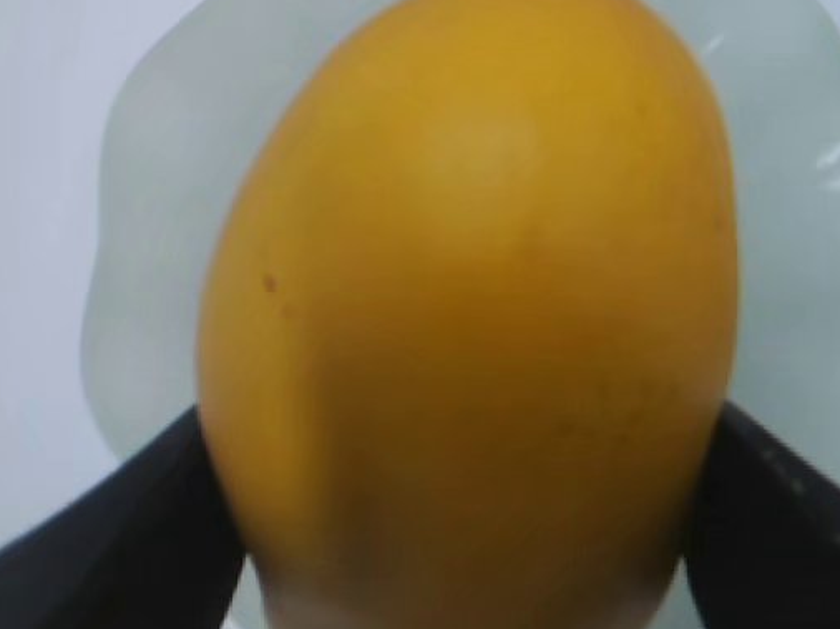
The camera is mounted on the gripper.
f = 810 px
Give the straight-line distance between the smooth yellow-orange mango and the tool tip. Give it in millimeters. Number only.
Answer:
50
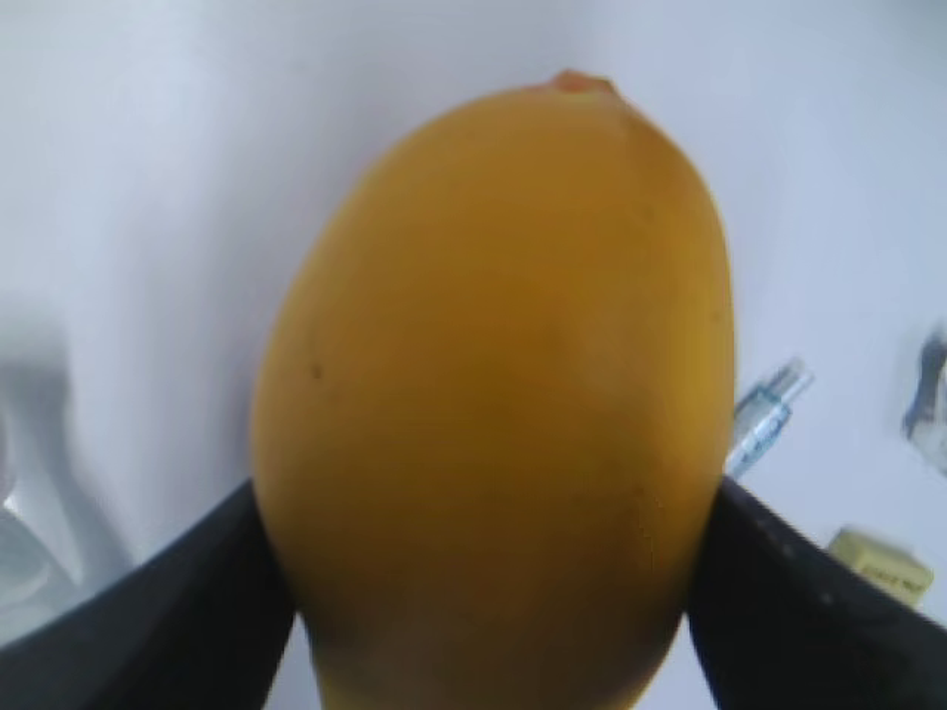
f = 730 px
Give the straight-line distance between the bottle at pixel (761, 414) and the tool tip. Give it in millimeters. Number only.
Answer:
114
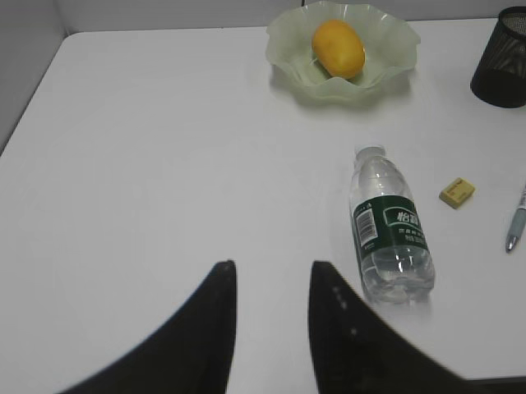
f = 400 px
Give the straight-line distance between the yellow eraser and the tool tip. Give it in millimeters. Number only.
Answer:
384
